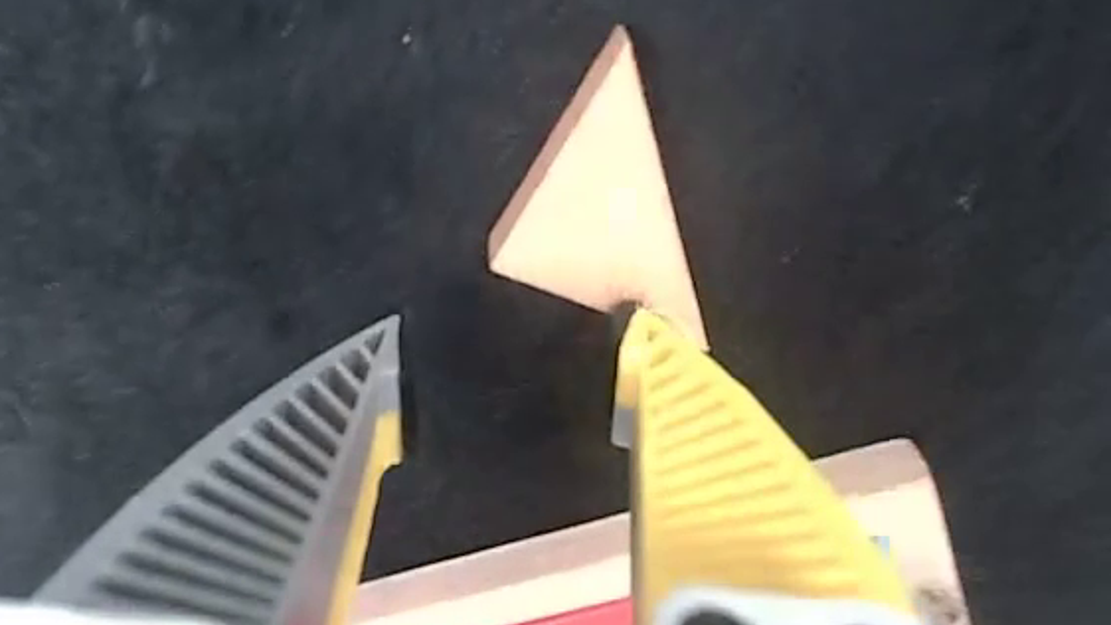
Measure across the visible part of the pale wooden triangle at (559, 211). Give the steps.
True span ≈ 2.4 cm
Endpoints: (493, 228), (666, 185)
Apparent span = √((666 - 493)² + (228 - 185)²) = 178 px
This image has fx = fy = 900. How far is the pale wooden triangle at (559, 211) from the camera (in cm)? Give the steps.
Distance from the camera = focal length × true span / apparent span = 900 × 2.4 / 178 = 12.1 cm
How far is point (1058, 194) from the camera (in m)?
0.120
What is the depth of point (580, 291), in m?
0.127
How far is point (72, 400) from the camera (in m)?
0.141
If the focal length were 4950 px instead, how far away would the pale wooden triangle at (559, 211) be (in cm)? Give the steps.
Distance from the camera = focal length × true span / apparent span = 4950 × 2.4 / 178 = 66.7 cm
